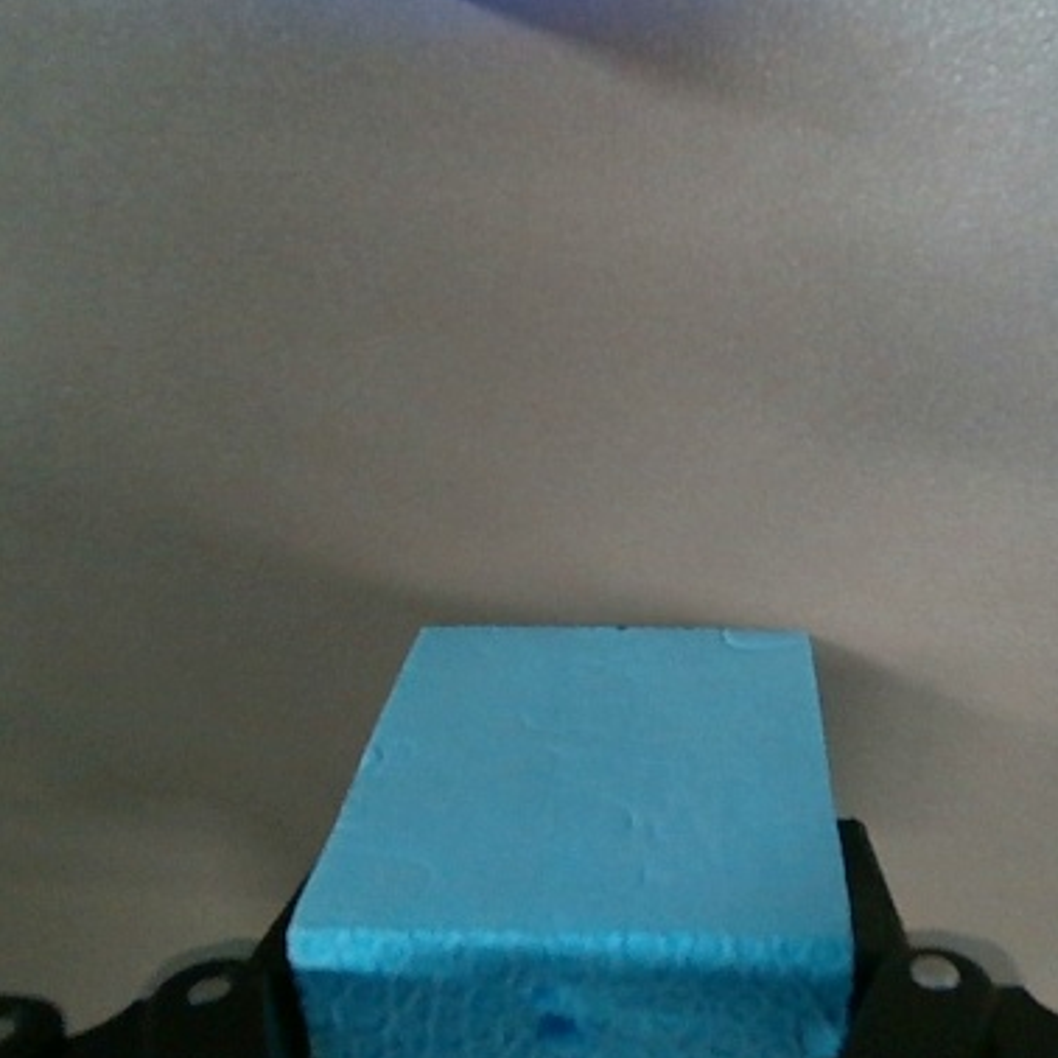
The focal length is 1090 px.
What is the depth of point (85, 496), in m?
0.157
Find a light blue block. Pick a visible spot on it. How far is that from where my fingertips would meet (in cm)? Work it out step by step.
Where the fingertips would meet: pixel (601, 866), depth ~ 16.4 cm
Light blue block: pixel (575, 927), depth ~ 11.1 cm
Ahead = object depth - fingertip depth = 11.1 - 16.4 = -5.3 cm
Right of the fingertips ~ 0.1 cm
Down from the fingertips ~ -1.3 cm
Total distance = sqrt(ahead**2 + right**2 + down**2) = sqrt((-5.3)**2 + 0.1**2 + (-1.3)**2) = 5.5 cm
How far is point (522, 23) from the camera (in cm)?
13.1
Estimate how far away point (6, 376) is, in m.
0.150
